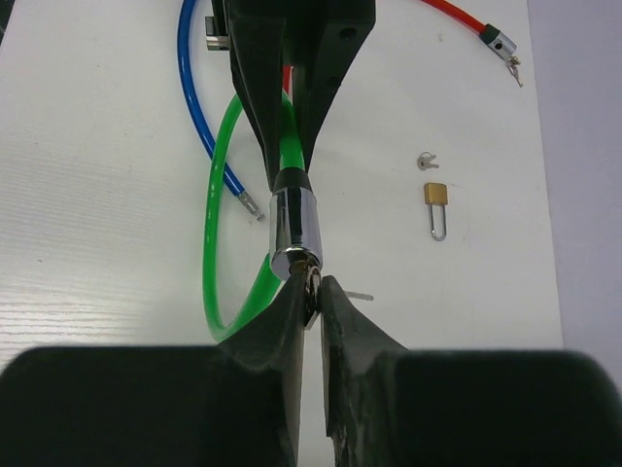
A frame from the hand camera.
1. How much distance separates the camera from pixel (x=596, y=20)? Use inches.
22.0
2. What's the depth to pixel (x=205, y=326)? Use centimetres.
34.8
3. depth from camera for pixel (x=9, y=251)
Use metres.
0.301
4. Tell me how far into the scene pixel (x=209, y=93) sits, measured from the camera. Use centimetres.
39.8
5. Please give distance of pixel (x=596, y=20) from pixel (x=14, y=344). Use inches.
31.9
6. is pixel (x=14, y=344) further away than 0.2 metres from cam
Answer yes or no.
yes
